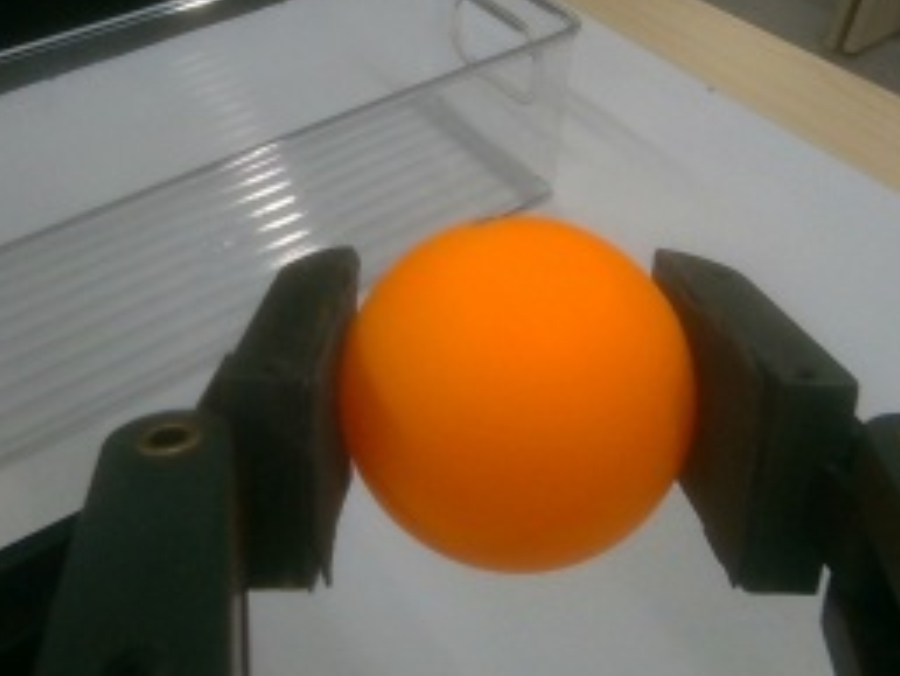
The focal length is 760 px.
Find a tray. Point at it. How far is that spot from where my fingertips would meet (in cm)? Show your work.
Where the fingertips would meet: at (493, 300), depth ≈ 11.2 cm
Tray: at (96, 218), depth ≈ 19.1 cm
Ahead = object depth − fingertip depth = 19.1 − 11.2 = 7.9 cm
Right of the fingertips ≈ -9.3 cm
Down from the fingertips ≈ -1.6 cm
Straight-line distance = √(ahead² + right² + down²) = √(7.9² + (-9.3)² + (-1.6)²) = 12.3 cm
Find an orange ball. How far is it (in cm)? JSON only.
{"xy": [520, 397], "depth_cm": 6.7}
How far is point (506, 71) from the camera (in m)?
0.240
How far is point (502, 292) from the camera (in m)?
0.071
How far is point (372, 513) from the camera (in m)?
0.211
